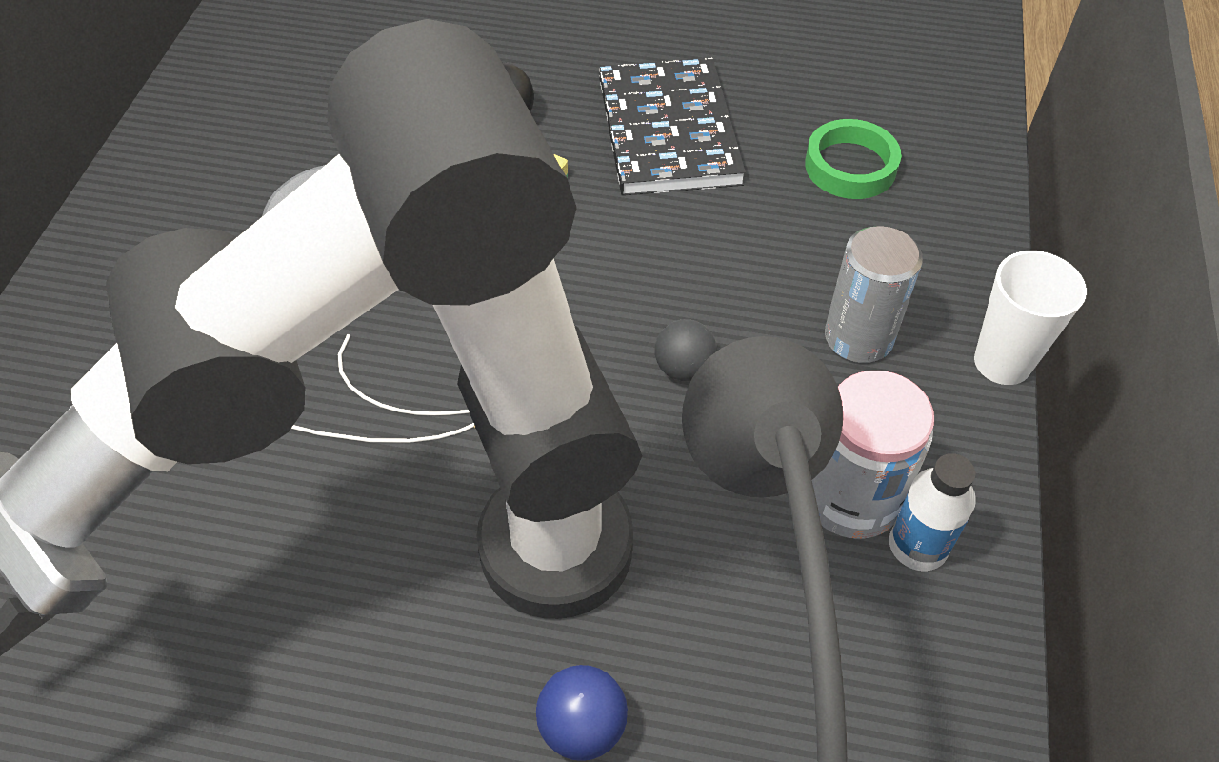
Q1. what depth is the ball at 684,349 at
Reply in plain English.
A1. Looking through the camera, the ball at 684,349 is about 98.7 cm away.

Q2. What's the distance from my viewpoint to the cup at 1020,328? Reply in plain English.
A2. The range from the camera to the cup at 1020,328 is 95.6 cm.

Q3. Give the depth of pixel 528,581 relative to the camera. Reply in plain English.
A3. The depth of pixel 528,581 is 87.1 cm.

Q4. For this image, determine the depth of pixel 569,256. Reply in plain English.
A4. The camera is separated from pixel 569,256 by 112.0 cm.

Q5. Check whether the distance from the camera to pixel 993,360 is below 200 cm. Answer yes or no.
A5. yes

